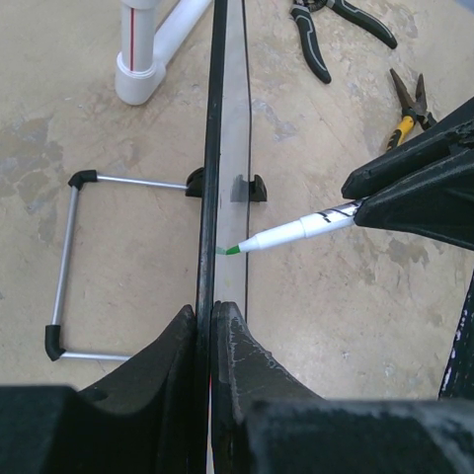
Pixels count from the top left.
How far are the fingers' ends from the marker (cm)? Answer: 7.1
